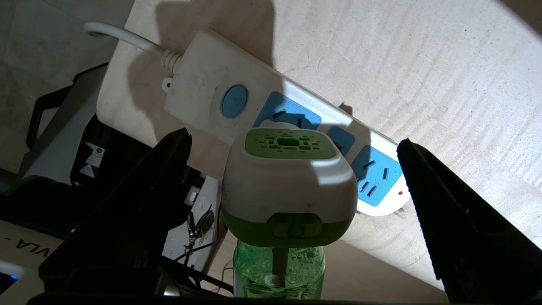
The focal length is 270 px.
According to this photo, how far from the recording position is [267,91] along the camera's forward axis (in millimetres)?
160

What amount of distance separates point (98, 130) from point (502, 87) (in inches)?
32.80

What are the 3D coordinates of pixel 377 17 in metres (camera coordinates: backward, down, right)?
(-0.177, -0.087, 0.068)

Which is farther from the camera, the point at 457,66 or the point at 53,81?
the point at 53,81

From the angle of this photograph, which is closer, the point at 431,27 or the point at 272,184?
the point at 272,184

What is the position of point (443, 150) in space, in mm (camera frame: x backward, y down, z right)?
(-210, -1, 132)

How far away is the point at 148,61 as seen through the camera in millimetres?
178

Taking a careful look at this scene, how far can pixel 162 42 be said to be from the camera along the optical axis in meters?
0.177

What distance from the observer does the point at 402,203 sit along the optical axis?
186mm

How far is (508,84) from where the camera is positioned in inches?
7.70

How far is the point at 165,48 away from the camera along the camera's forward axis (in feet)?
0.583

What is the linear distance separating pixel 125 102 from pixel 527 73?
281mm

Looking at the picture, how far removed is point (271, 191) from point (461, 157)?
0.195 metres

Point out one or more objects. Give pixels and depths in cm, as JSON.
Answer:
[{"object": "power strip", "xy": [198, 80], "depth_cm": 15.8}, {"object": "blue button", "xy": [234, 101], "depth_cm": 16.1}]

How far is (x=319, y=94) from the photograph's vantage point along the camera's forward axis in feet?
0.628

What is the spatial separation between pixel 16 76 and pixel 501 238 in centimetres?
123.1

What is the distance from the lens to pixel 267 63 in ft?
0.602

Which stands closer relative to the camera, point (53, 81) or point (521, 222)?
point (521, 222)
